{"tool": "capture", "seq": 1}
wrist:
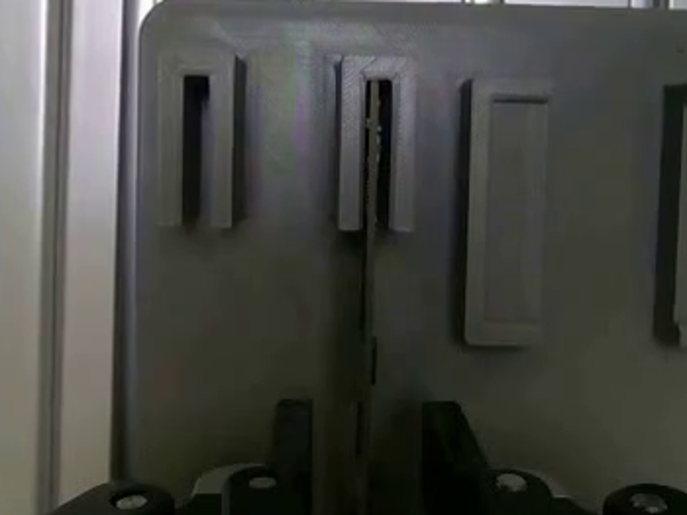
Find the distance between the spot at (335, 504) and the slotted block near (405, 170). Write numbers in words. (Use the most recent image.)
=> Eighty millimetres
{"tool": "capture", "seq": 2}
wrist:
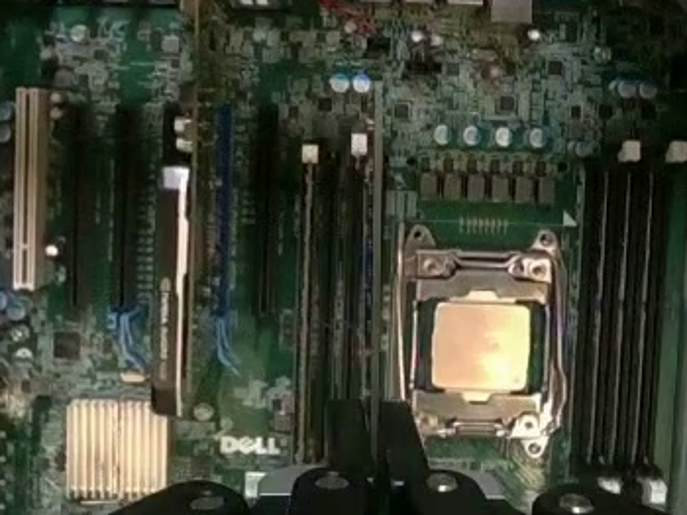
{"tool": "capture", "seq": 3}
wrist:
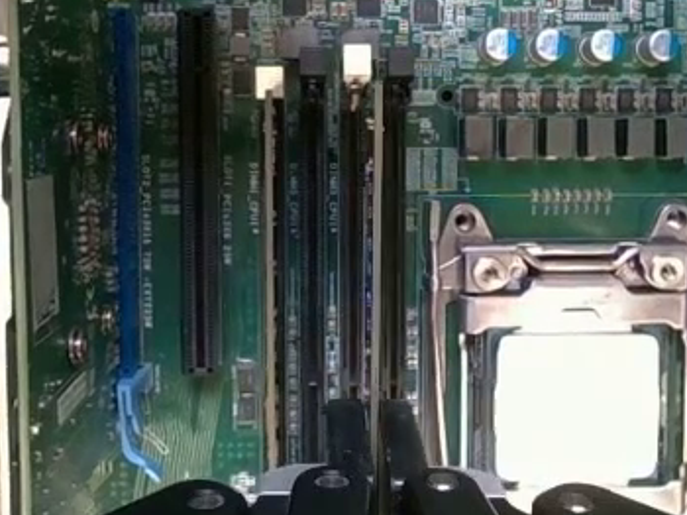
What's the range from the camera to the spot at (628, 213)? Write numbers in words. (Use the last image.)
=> Two hundred four millimetres
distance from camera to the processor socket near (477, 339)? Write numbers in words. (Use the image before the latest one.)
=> Three hundred forty-four millimetres
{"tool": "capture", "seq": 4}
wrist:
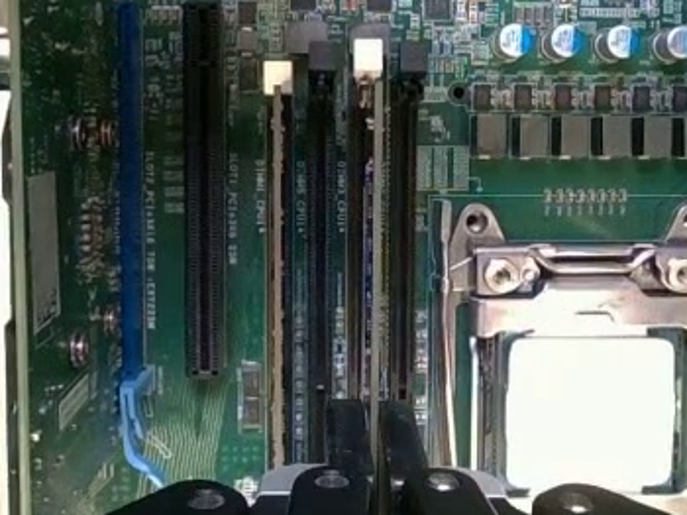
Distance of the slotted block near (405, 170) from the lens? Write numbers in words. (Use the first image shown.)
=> One hundred fifty-two millimetres
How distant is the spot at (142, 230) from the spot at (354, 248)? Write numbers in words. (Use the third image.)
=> Fifty-four millimetres
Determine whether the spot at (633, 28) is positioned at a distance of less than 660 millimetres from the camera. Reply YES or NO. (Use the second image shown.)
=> YES
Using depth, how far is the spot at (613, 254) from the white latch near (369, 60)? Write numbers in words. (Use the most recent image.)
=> Eighty millimetres
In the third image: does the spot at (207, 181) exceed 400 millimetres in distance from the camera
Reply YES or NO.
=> NO
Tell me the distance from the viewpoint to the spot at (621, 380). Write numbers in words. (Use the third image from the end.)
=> Three hundred fifty-four millimetres
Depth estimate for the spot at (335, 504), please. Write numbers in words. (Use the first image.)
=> One hundred eighty-two millimetres
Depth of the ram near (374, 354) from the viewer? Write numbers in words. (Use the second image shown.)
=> Three hundred forty-seven millimetres
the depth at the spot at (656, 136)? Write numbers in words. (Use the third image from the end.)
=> Three hundred forty-three millimetres
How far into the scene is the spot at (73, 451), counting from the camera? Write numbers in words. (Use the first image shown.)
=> One hundred eighty-six millimetres
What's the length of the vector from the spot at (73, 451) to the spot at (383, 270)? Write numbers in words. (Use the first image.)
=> Eighty-six millimetres
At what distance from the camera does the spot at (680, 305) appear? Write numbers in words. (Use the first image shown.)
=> One hundred seventy-six millimetres
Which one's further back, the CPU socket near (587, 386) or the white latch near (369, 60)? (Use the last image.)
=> The CPU socket
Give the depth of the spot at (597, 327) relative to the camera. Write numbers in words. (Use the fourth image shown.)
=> One hundred ninety-six millimetres
